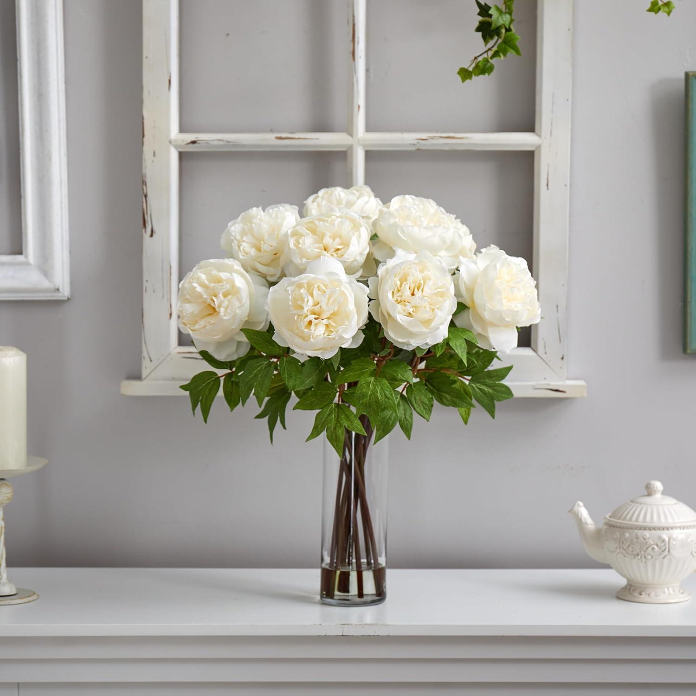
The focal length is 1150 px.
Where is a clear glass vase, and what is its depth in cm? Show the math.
Location: (354, 521)
Endpoints: (351, 605), (361, 417)
Span in the image = sqrt((361 - 351)^2 + (605 - 417)^2) = 188 px
Actual span ≈ 28.4 cm
Distance from the camera = focal length * actual span / span in the image = 1150 * 28.4 / 188 = 173.7 cm
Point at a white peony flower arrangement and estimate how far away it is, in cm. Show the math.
Location: (355, 339)
Endpoints: (341, 603), (362, 186)
Span in the image = sqrt((362 - 341)^2 + (603 - 186)^2) = 418 px
Actual span ≈ 58.9 cm
Distance from the camera = focal length * actual span / span in the image = 1150 * 58.9 / 418 = 162.0 cm
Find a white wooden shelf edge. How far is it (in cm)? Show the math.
Location: (518, 389)
Endpoints: (121, 385), (584, 389)
Span in the image = sqrt((584 - 121)^2 + (389 - 385)^2) = 463 px
Actual span ≈ 78.9 cm
Distance from the camera = focal length * actual span / span in the image = 1150 * 78.9 / 463 = 196.0 cm
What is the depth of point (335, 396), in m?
1.642
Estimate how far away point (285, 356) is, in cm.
162.3
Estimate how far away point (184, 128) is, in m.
2.018
